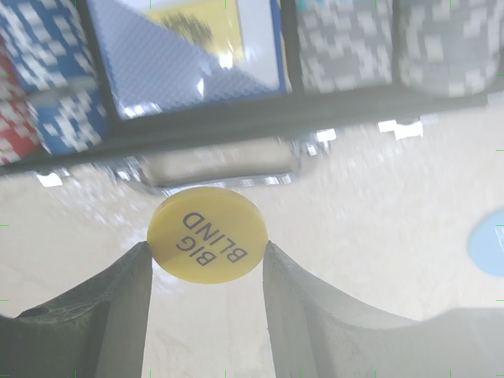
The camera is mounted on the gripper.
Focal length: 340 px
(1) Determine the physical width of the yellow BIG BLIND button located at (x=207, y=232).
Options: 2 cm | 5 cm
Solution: 5 cm
